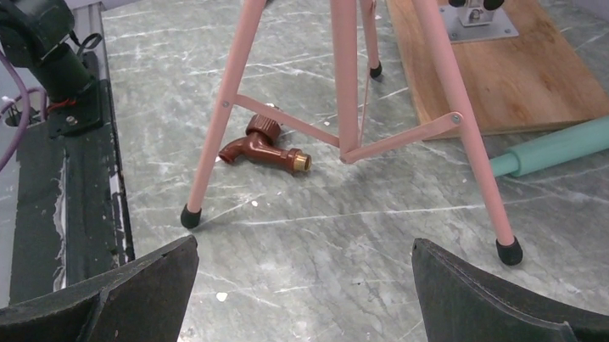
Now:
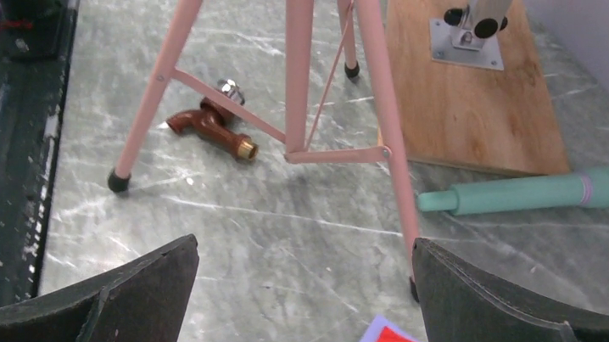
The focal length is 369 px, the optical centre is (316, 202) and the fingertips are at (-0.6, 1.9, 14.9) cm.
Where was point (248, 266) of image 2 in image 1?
[334, 268]
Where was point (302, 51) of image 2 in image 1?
[350, 50]
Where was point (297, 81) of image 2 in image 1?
[348, 79]
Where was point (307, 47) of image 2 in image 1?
[353, 46]
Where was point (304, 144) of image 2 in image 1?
[358, 142]
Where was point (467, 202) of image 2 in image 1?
[527, 161]
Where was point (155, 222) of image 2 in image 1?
[234, 247]
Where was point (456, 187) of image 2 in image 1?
[513, 149]
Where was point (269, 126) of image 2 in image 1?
[322, 132]
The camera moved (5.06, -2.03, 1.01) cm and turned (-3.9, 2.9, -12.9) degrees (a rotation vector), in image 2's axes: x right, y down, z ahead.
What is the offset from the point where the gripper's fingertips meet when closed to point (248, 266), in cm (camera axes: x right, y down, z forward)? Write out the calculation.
In image 1: (334, 268)
Lens distortion: small
Corrected for the turn = (334, 268) rotated by (3.9, -2.9, 12.9) degrees = (303, 243)
Parallax in x = 303 - 248 = 55 px
Pixels from centre = 303 - 316 = -13 px
Depth = (focal length * move right - pixels from centre * move ahead) / parallax = (369 * 5.06 - (-13) * 1.01) / 55 = (1867.14 - (-13.13)) / 55 = 1880.27 / 55 = 34.2 cm
Right of the camera = (x - centre x) * depth / focal length = (248 - 316) * 34.2 / 369 = -6.3 cm
Down from the camera = (y - centre y) * depth / focal length = (266 - 202) * 34.2 / 369 = 5.9 cm
Offset = (right, down, depth) - fingertips = (-6.3, 5.9, 34.2) - (-0.6, 1.9, 14.9) = (-5.7, 4.0, 19.3) cm
If I closed now, would that point be between the fingertips? no
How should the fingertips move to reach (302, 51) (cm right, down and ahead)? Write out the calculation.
In image 1: (350, 50)
Lens distortion: small
Corrected for the turn = (350, 50) rotated by (3.9, -2.9, 12.9) degrees = (369, 31)
Parallax in x = 369 - 302 = 67 px
Pixels from centre = 369 - 316 = 53 px
Depth = (focal length * move right - pixels from centre * move ahead) / parallax = (369 * 5.06 - 53 * 1.01) / 67 = (1867.14 - 53.53) / 67 = 1813.61 / 67 = 27.1 cm
Right of the camera = (x - centre x) * depth / focal length = (302 - 316) * 27.1 / 369 = -1.0 cm
Down from the camera = (y - centre y) * depth / focal length = (51 - 202) * 27.1 / 369 = -11.1 cm
Offset = (right, down, depth) - fingertips = (-1.0, -11.1, 27.1) - (-0.6, 1.9, 14.9) = (-0.4, -13.0, 12.2) cm
If I closed now, would that point be between the fingertips? no
